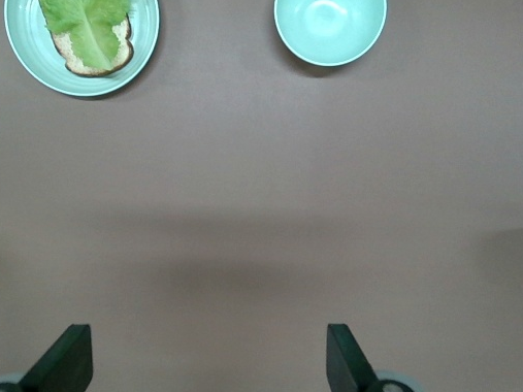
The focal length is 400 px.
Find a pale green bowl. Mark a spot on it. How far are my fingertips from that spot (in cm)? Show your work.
Where the fingertips would meet: pixel (210, 333), depth ≈ 16.4 cm
Pale green bowl: pixel (331, 4), depth ≈ 52.1 cm
Ahead = object depth - fingertip depth = 52.1 - 16.4 = 35.7 cm
Right of the fingertips ≈ 13.6 cm
Down from the fingertips ≈ -29.4 cm
Straight-line distance = √(ahead² + right² + down²) = √(35.7² + 13.6² + (-29.4)²) = 48.2 cm
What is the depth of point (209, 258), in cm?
57.6
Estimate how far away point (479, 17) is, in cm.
53.1
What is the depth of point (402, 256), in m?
0.573
